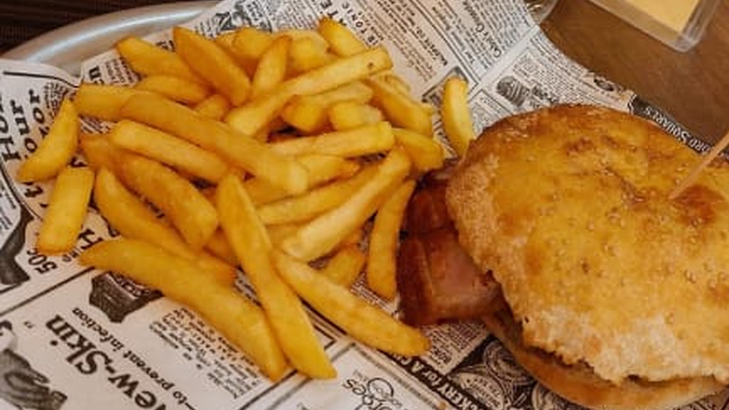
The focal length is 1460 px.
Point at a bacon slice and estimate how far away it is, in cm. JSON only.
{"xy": [439, 264], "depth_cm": 49.2}
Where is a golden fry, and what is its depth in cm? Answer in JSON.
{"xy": [270, 280], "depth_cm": 46.7}
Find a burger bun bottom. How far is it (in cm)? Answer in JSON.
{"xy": [593, 383], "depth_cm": 48.2}
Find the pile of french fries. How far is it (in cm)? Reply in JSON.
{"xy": [253, 181], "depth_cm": 48.5}
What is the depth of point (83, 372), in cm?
44.5
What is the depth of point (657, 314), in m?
0.471
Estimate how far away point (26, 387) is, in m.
0.433
